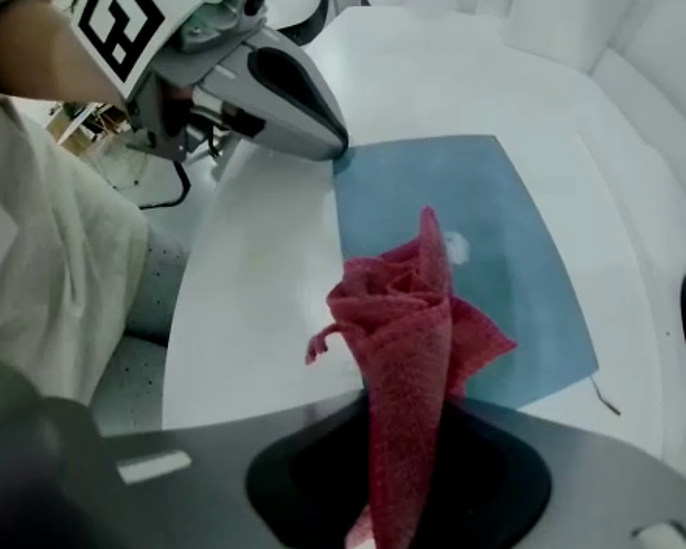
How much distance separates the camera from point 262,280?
0.158 meters

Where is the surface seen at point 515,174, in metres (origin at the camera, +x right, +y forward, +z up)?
(0.137, 0.149, 0.085)

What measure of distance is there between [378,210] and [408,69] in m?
0.249

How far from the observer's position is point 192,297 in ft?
0.546

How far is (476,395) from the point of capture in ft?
0.343

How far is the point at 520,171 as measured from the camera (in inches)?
6.20

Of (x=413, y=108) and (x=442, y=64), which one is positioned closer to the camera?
(x=413, y=108)

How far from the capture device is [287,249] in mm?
163

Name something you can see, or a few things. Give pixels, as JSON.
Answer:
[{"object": "crumpled red cloth", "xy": [411, 319]}]

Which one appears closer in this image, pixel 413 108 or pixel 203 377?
pixel 203 377

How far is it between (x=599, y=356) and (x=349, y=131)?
0.277m

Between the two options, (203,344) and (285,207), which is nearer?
(203,344)

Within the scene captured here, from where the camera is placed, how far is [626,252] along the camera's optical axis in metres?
0.109

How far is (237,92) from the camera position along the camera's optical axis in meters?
0.115

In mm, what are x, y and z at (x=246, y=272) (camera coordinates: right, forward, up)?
(-66, 163, 1)

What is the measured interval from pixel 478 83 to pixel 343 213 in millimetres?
269

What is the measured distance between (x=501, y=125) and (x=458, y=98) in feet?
0.201

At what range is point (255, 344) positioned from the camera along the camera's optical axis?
14.5 cm
